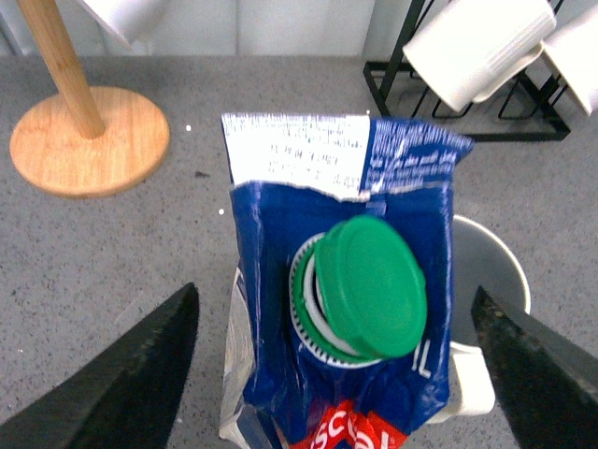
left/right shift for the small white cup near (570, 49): Right 0.240 meters.
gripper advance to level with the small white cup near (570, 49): 0.298 meters.
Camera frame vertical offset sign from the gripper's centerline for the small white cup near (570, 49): Up.
